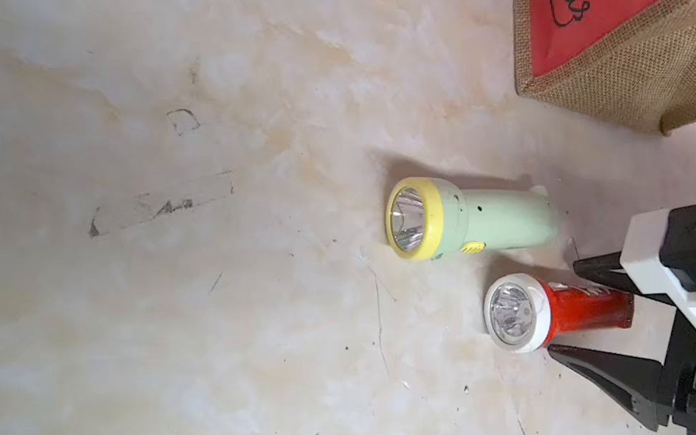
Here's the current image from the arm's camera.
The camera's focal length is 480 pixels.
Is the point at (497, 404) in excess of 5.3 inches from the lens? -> Yes.
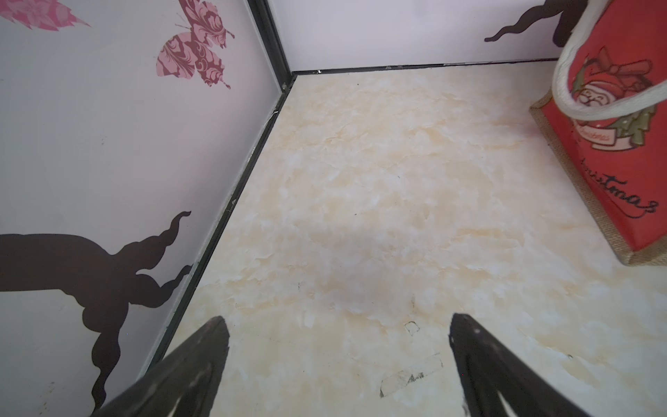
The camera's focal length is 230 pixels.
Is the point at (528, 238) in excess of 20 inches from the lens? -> No.
